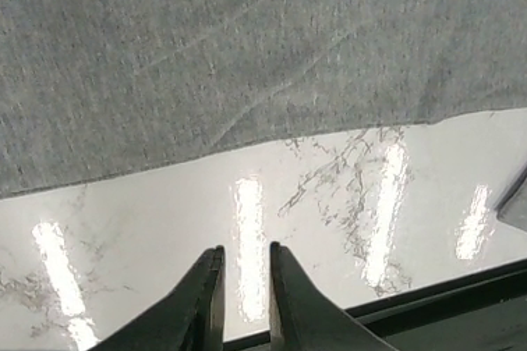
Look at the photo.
The grey cloth located at 24,21 closer than 20 cm to the fingertips?
1. Yes 2. No
1.
